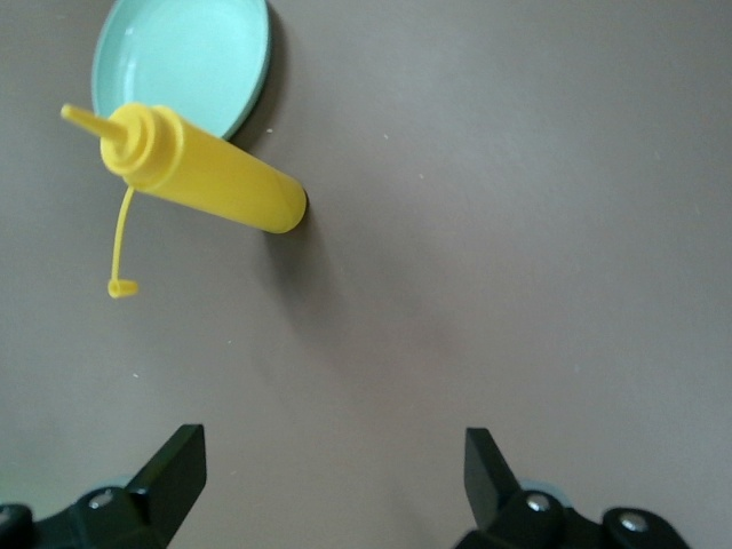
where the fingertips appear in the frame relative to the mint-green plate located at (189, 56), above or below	below
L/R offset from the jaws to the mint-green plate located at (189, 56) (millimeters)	left: 153
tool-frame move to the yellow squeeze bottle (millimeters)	left: 90, then up: 111, then forward: 77
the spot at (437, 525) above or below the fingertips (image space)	below
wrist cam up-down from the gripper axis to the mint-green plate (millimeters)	up: 234
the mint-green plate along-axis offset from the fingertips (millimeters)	273
